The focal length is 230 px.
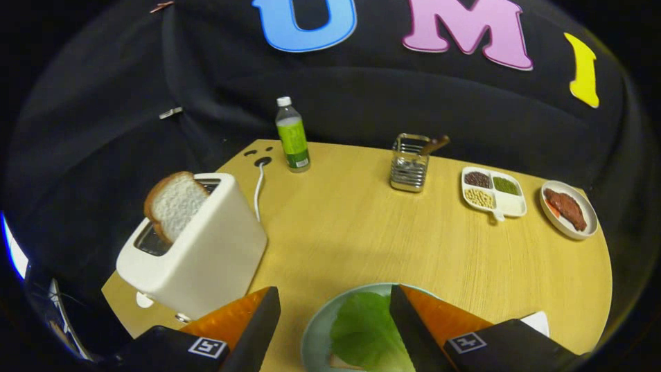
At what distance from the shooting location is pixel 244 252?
309mm

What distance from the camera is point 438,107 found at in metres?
0.548

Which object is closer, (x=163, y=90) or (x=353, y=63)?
(x=353, y=63)

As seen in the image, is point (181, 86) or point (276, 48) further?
point (181, 86)

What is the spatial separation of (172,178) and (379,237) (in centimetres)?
34.4

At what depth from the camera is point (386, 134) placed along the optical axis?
0.665 m

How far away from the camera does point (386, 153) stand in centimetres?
65.1

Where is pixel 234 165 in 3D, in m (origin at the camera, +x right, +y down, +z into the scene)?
(-0.320, -0.084, 0.712)

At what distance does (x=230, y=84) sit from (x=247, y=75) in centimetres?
9.4

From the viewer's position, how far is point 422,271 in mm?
313

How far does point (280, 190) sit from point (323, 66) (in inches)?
16.98

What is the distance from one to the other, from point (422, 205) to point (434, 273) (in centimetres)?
17.8

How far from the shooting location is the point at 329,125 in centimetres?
71.7

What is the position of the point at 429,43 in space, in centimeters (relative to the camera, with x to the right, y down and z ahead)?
(24.8, -42.8, 43.1)

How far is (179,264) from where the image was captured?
18.4 centimetres

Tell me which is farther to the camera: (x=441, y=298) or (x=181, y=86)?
(x=181, y=86)

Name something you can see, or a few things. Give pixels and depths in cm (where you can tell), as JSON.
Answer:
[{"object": "green label", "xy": [292, 134], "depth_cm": 53.6}, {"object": "wire-mesh metal holder", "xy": [410, 164]}, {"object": "cream-white box-shaped toaster", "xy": [199, 249], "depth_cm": 21.7}, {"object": "round wooden table", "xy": [359, 235], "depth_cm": 39.6}, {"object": "bright green lettuce leaf", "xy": [365, 339]}, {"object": "brown crust", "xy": [154, 199], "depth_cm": 20.4}]

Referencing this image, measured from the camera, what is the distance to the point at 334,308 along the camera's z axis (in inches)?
10.19
